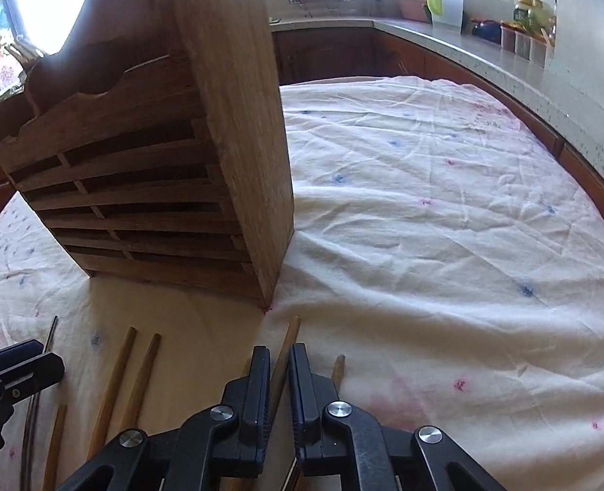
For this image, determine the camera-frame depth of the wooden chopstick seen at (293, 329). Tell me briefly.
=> Estimated at 0.132 metres.
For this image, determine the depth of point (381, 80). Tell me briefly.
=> Estimated at 0.355 metres.
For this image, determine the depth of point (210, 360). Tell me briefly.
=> Estimated at 0.124 metres.
